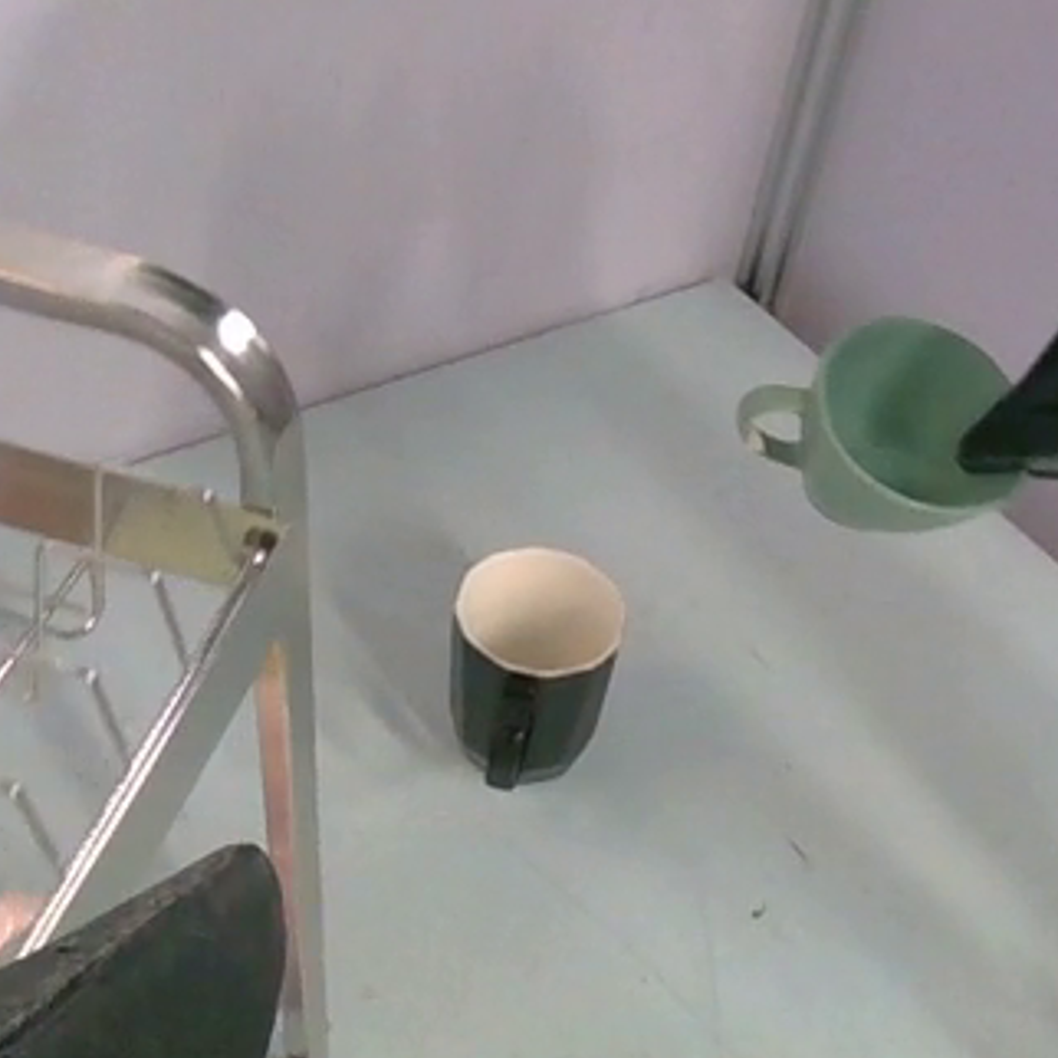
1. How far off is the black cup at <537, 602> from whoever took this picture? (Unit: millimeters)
715 millimeters.
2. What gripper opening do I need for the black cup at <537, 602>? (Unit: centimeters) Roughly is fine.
8 centimeters.
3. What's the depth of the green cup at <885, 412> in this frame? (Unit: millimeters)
563 millimeters.
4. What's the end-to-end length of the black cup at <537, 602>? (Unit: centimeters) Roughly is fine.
12 centimeters.
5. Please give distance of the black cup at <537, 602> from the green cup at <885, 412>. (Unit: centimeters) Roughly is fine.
23 centimeters.
